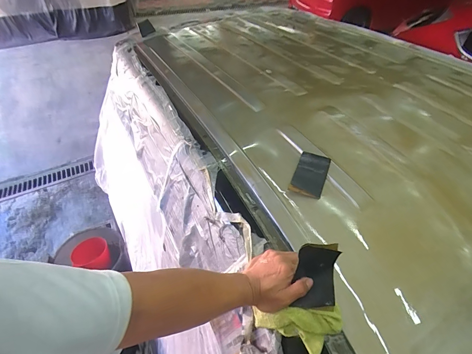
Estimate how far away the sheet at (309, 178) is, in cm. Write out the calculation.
Endpoints: (316, 154), (303, 195)
Real size ≈ 9.9 cm
Size in the image = sqrt((316 - 303)^2 + (195 - 154)^2) = 43 px
Focal length ≈ 280 px
Distance from the camera = focal length * real size / size in the image = 280 * 9.9 / 43 = 64.5 cm
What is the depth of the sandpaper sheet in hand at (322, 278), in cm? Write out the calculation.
Endpoints: (319, 244), (311, 309)
Real size ≈ 10.4 cm
Size in the image = sqrt((319 - 311)^2 + (309 - 244)^2) = 65 px
Distance from the camera = focal length * real size / size in the image = 280 * 10.4 / 65 = 44.8 cm
